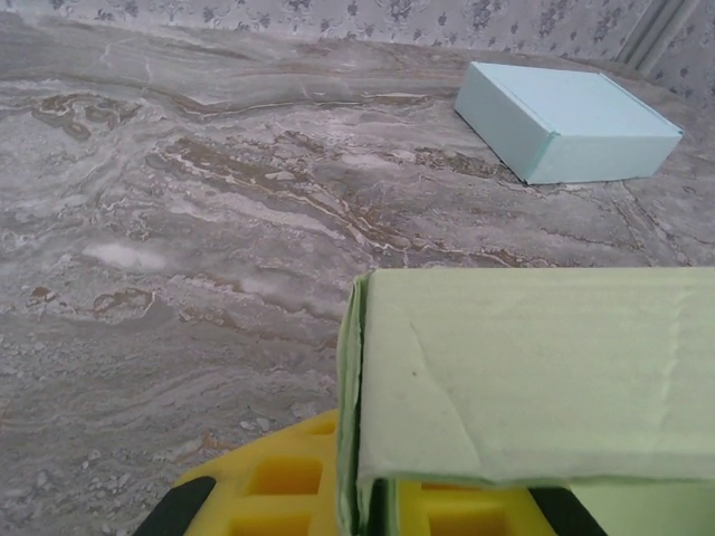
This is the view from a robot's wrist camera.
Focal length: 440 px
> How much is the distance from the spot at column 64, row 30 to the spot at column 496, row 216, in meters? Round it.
approx 0.33 meters
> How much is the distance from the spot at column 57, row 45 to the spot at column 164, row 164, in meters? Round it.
approx 0.15 meters
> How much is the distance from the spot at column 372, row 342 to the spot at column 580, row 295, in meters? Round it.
approx 0.03 meters
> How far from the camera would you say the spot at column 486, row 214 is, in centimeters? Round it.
About 28 centimeters from the camera.
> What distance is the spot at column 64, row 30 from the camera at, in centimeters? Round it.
Its depth is about 31 centimeters.
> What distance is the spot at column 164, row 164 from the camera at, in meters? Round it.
About 0.24 meters from the camera.
